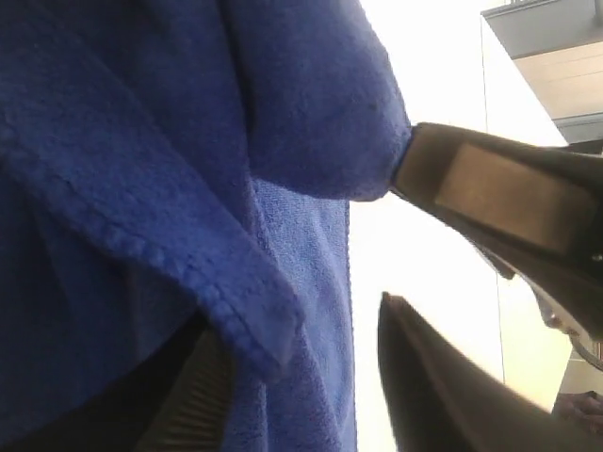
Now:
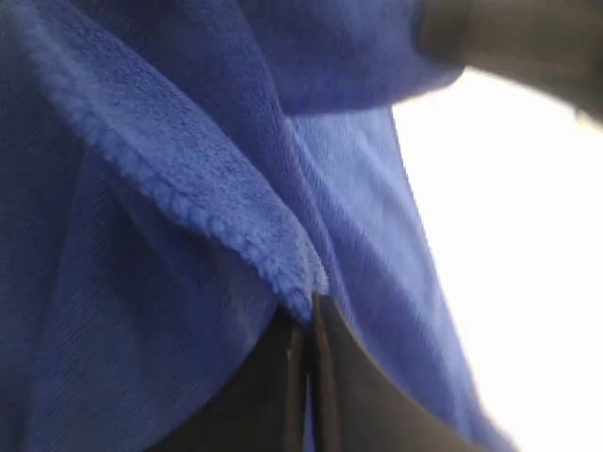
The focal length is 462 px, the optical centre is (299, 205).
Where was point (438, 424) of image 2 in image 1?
on the gripper
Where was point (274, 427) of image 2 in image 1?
on the gripper
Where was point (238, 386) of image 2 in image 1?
on the gripper
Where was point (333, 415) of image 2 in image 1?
on the gripper
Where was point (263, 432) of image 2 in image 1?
on the gripper
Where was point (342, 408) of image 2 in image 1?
on the gripper
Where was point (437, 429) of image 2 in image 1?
on the gripper
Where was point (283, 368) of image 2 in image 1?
on the gripper
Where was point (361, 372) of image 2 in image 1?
on the gripper
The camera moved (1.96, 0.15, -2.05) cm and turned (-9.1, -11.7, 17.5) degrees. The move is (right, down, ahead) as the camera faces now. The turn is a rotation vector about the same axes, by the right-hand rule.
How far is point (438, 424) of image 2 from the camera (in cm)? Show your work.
Match in image 1: it moves with the camera, so can't triangulate
Estimated depth ≈ 6.6 cm
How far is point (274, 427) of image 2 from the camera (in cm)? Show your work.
Match in image 1: it moves with the camera, so can't triangulate
Estimated depth ≈ 6.4 cm
